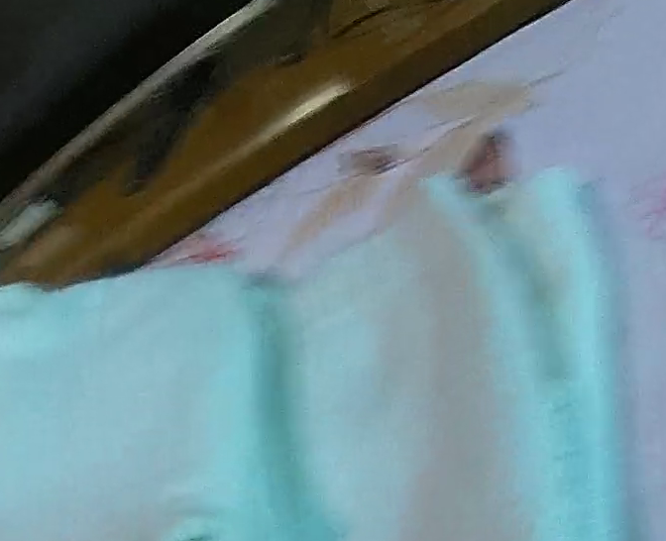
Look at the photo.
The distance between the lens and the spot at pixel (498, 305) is 18 cm.
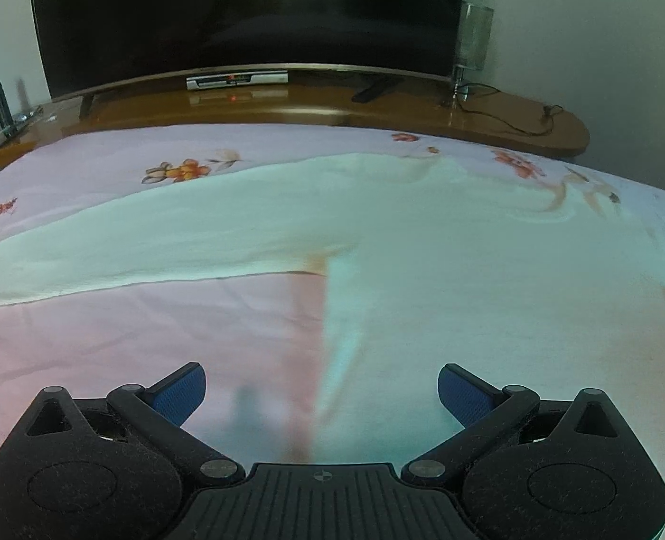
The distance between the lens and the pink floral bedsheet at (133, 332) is 19 cm.
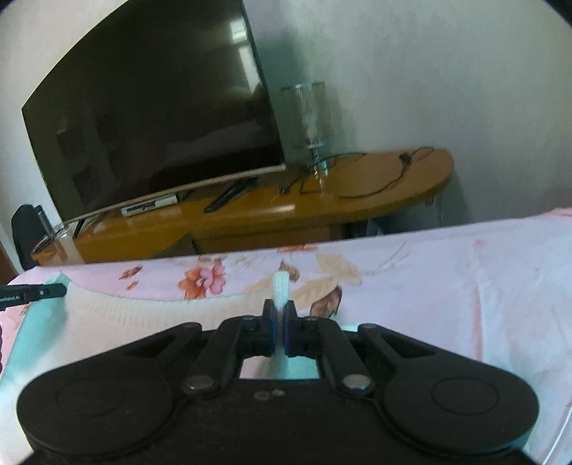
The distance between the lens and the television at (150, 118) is 66 cm.
